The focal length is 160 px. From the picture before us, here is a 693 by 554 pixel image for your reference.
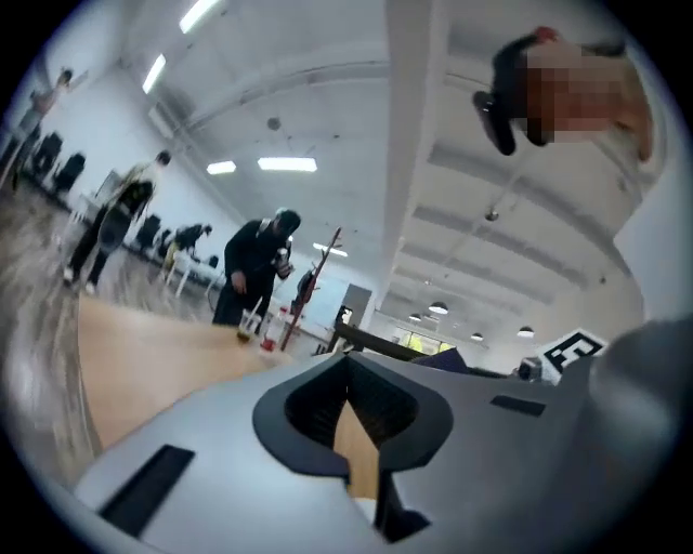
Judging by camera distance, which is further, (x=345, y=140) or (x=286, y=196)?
(x=286, y=196)

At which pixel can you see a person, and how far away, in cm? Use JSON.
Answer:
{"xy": [255, 264], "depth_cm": 123.1}

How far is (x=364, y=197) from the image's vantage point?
11.667ft

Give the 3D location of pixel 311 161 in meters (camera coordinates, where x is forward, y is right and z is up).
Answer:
(2.086, -0.487, 1.631)

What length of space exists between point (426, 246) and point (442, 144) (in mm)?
2733

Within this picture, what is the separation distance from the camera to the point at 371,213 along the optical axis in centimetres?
396.5

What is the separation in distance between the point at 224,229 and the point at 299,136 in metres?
4.158

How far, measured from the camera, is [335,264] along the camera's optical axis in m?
5.800

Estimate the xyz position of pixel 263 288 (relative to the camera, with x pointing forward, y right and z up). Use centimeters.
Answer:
(129.5, -68.4, -12.4)

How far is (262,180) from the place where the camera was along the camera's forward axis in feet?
13.330

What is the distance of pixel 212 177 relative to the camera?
3.901 m

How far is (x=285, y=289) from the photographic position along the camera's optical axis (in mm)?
5431

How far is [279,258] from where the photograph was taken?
52.36 inches

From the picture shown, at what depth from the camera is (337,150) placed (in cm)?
263.8

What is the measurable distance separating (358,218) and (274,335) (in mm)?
4173

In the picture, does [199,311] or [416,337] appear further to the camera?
[416,337]

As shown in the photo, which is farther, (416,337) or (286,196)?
(416,337)

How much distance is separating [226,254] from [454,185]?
3.383 meters
